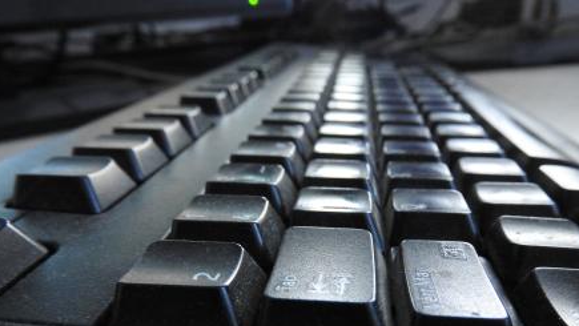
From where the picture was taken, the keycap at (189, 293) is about 10.1 cm away.
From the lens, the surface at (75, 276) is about 11.2 cm away.
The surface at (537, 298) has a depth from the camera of 10.8 cm.
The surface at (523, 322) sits 11.0 cm from the camera.
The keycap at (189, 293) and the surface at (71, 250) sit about 2.8 cm from each other.
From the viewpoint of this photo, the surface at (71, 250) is 11.9 cm away.
